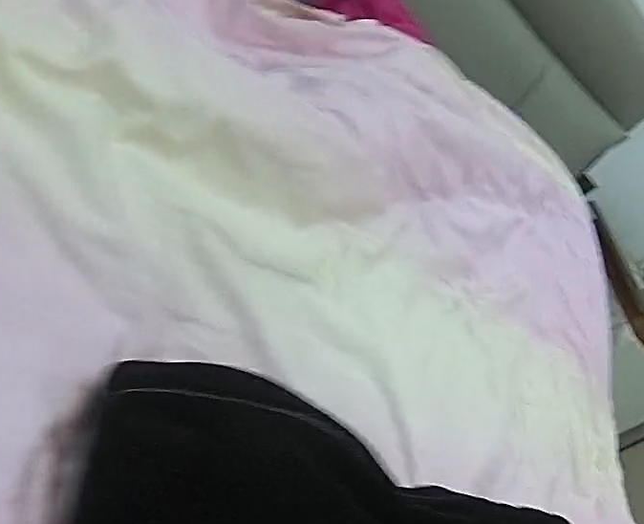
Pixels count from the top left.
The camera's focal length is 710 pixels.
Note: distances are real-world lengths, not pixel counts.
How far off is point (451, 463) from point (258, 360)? 217mm or so.
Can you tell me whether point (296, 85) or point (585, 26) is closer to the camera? Point (296, 85) is nearer the lens.
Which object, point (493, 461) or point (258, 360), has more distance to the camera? Point (493, 461) is deeper.
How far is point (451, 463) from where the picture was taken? The depth is 578mm.
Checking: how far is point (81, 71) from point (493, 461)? Somewhere around 480mm.
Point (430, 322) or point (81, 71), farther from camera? Point (430, 322) is farther.
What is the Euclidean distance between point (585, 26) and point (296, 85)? I'd say 823mm.
